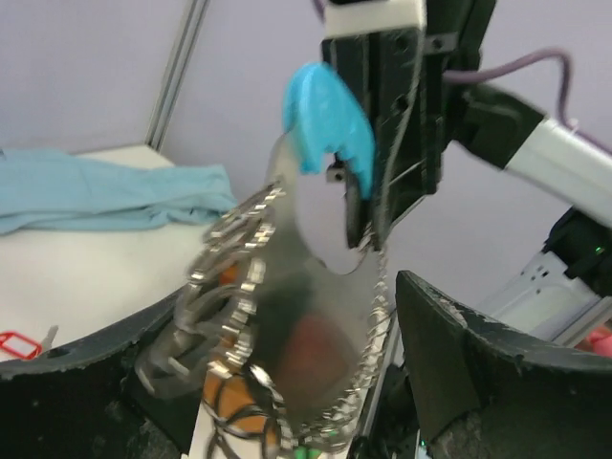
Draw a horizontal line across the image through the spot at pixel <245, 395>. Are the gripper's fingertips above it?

Yes.

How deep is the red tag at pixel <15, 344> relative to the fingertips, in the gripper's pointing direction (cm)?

About 8.2 cm.

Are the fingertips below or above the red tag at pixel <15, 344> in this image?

Above.

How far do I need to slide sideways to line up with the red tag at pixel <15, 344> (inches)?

12.7 in left.

